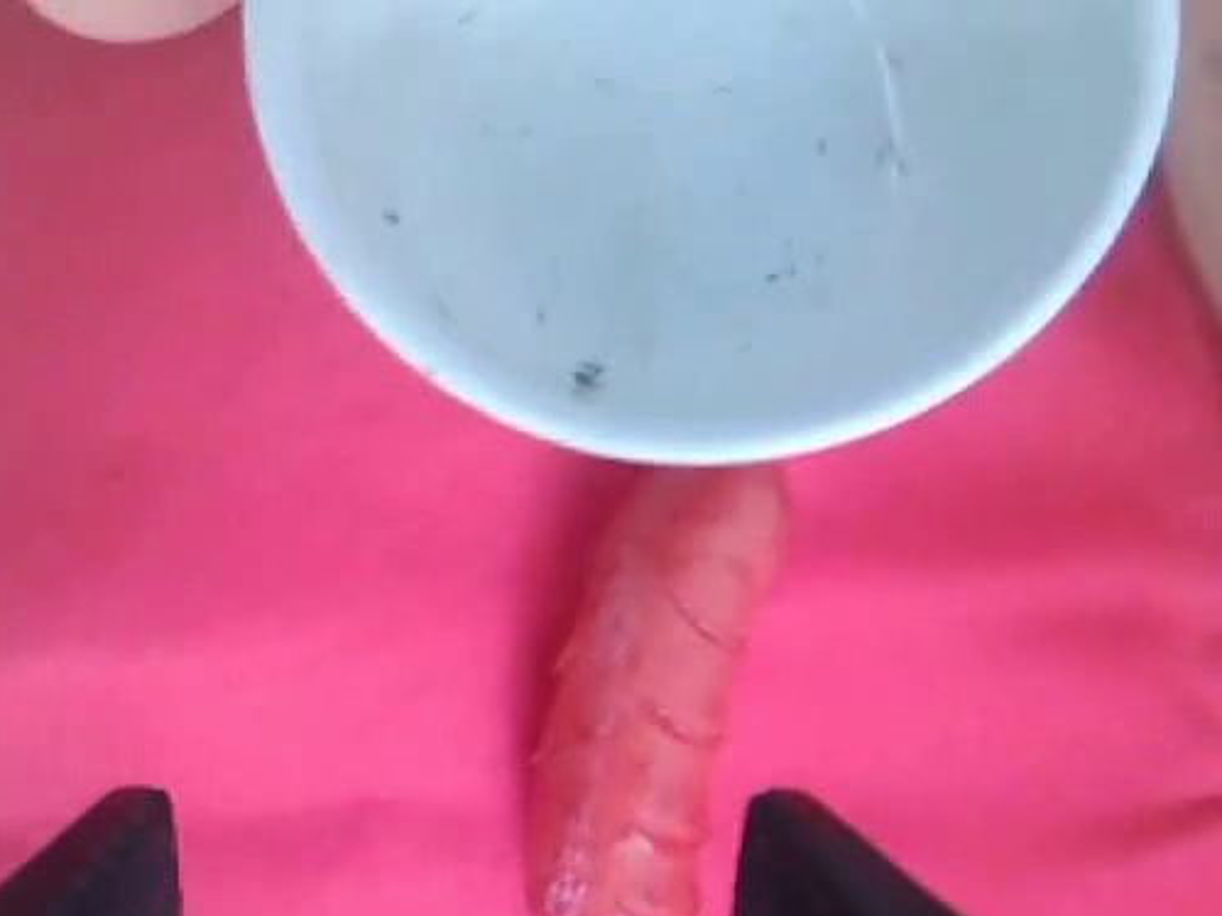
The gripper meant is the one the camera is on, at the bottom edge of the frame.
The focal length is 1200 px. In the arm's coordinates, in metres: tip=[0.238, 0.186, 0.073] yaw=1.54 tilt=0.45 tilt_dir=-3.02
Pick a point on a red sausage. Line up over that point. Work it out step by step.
Red sausage: pixel (689, 557)
Where the gripper would land: (488, 779)
Gap right in the image ≈ 0.032 m
Gap up in the image ≈ 0.038 m
Image right, in the arm's axes = (cos(yaw), sin(yaw)) = (cos(1.54), sin(1.54)) = (0.031, 1.000)
Image up, in the arm's axes = (-sin(yaw), cos(yaw)) = (-1.000, 0.031)
Move = gap right × image right + gap up × image up = 0.032 × (0.031, 1.000) + 0.038 × (-1.000, 0.031) = (-0.037, 0.033) m
Target = tip + move = (0.238, 0.186) + (-0.037, 0.033) = (0.201, 0.219) m
Length of the move = √((-0.037)² + 0.033²) = 0.050 m
Lined up already (within 0.02 m)? 0.050 ≥ 0.02, so no
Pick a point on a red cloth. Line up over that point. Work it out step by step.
Red cloth: pixel (101, 513)
Where the gripper would land: (488, 779)
Gap right in the image ≈ -0.068 m
Gap up in the image ≈ 0.046 m
Image right, in the arm's axes = (cos(yaw), sin(yaw)) = (cos(1.54), sin(1.54)) = (0.031, 1.000)
Image up, in the arm's axes = (-sin(yaw), cos(yaw)) = (-1.000, 0.031)
Move = gap right × image right + gap up × image up = -0.068 × (0.031, 1.000) + 0.046 × (-1.000, 0.031) = (-0.048, -0.067) m
Target = tip + move = (0.238, 0.186) + (-0.048, -0.067) = (0.190, 0.119) m
Length of the move = √((-0.048)² + (-0.067)²) = 0.082 m
Lined up already (within 0.02 m)? 0.082 ≥ 0.02, so no
